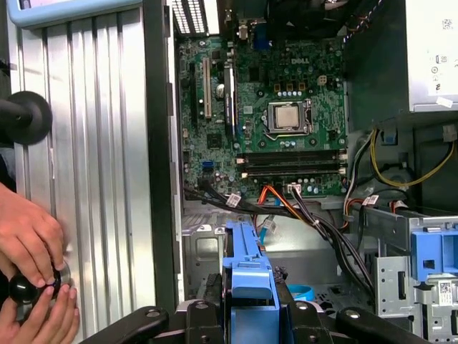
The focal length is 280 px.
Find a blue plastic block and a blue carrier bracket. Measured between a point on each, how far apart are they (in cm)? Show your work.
Blue plastic block: pixel (434, 250), depth ≈ 26.7 cm
Blue carrier bracket: pixel (27, 13), depth ≈ 41.1 cm
Difference in the image plane ≈ 58.1 cm
Depth difference = 41.1 - 26.7 = 14.4 cm
Total distance = √(difference in the image plane² + depth difference²) = √(58.1² + 14.4²) = 59.9 cm
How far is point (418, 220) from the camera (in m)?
0.276
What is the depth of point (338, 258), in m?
0.332
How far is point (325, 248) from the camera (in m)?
0.439
